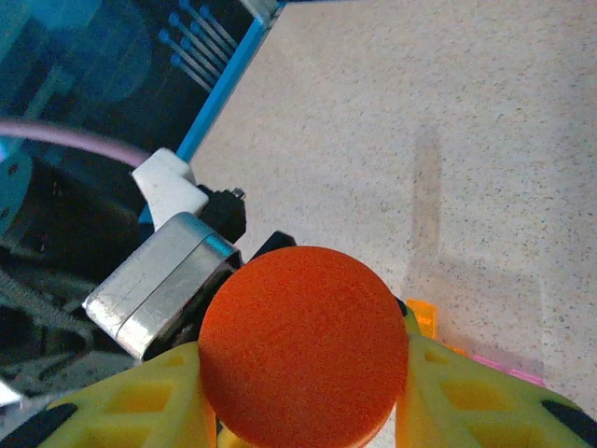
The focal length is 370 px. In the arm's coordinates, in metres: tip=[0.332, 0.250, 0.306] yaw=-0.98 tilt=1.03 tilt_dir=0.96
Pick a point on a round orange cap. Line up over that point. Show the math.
Round orange cap: at (303, 345)
Spot straight below the gripper: (305, 363)
Error right in the picture ≈ 0.009 m
Error up in the picture ≈ 0.002 m
Picture right, in the arm's axes = (cos(yaw), sin(yaw)) = (cos(-0.98), sin(-0.98)) = (0.557, -0.830)
Picture up, in the arm's axes = (-sin(yaw), cos(yaw)) = (0.830, 0.557)
Move = error right · picture right + error up · picture up = 0.009 · (0.557, -0.830) + 0.002 · (0.830, 0.557) = (0.007, -0.006) m
Target = tip + move = (0.332, 0.250) + (0.007, -0.006) = (0.339, 0.244) m
Length of the move = √(0.007² + (-0.006)²) = 0.009 m
Lined up to begin with (within 0.02 m)? 0.009 < 0.02, so yes
